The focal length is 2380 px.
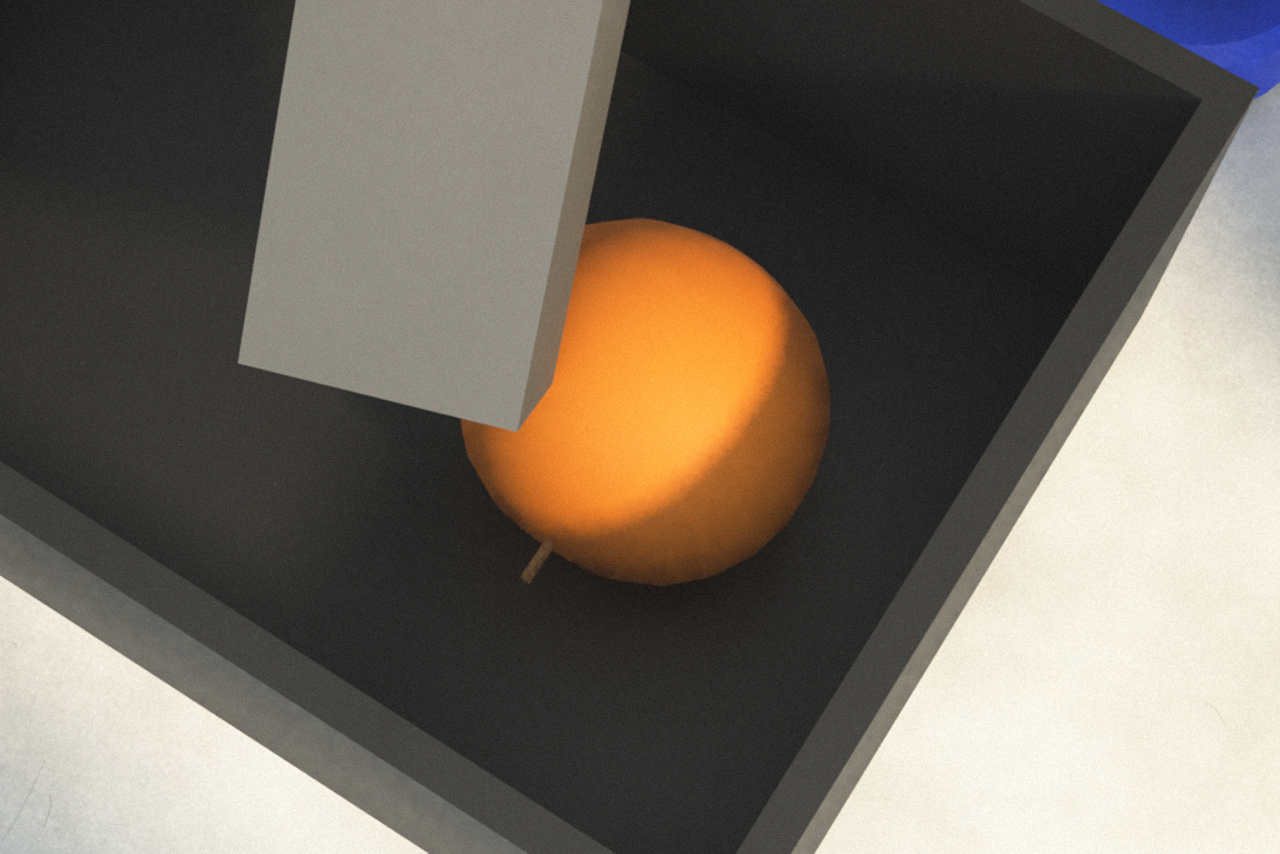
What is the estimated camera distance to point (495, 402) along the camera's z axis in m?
0.45

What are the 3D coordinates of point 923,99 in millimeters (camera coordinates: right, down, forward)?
(63, -73, 528)

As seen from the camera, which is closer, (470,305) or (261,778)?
(470,305)

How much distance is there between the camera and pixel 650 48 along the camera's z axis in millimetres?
586

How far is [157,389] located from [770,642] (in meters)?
0.16

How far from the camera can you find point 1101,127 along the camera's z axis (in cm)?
49.4

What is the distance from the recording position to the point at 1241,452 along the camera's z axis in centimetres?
56.5

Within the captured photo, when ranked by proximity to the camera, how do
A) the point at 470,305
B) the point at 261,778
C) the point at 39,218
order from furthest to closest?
the point at 39,218 → the point at 261,778 → the point at 470,305

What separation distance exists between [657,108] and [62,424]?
164 mm

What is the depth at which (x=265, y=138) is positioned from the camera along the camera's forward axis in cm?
59.1

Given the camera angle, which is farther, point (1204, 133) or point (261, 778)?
point (261, 778)

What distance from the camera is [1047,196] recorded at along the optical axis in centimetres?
53.3

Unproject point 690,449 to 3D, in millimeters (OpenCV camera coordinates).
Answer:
(10, 5, 485)

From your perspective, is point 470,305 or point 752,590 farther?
point 752,590

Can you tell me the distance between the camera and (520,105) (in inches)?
17.17

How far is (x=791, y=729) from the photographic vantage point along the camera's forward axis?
54.1 cm

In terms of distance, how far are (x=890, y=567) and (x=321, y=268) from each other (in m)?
0.17

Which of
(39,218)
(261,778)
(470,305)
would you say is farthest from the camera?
(39,218)

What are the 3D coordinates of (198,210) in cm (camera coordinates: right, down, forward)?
(-10.8, -5.3, 58.5)

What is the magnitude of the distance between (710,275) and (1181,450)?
0.14m

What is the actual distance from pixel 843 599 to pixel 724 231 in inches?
3.80

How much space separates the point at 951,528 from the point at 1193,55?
0.358ft

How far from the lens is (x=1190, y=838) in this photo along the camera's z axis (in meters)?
0.54
